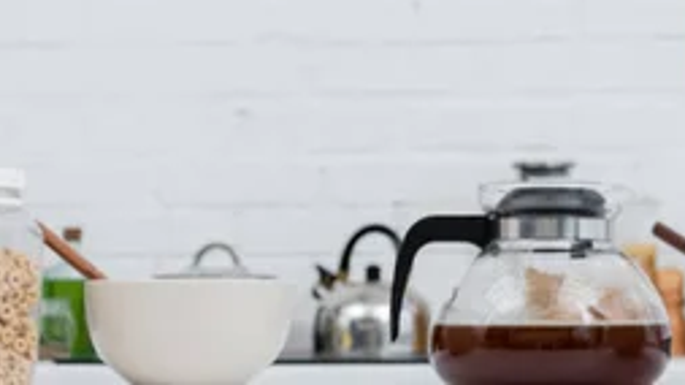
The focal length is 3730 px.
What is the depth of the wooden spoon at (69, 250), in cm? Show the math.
Edge pixels: (38, 225), (101, 280)
Physical size parallel to the image plane ≈ 5.6 cm
Size in pixels = √((101 - 38)² + (280 - 225)²) = 84 px
Distance from the camera = focal length × physical size / size in pixels = 3730 × 5.6 / 84 = 248.7 cm
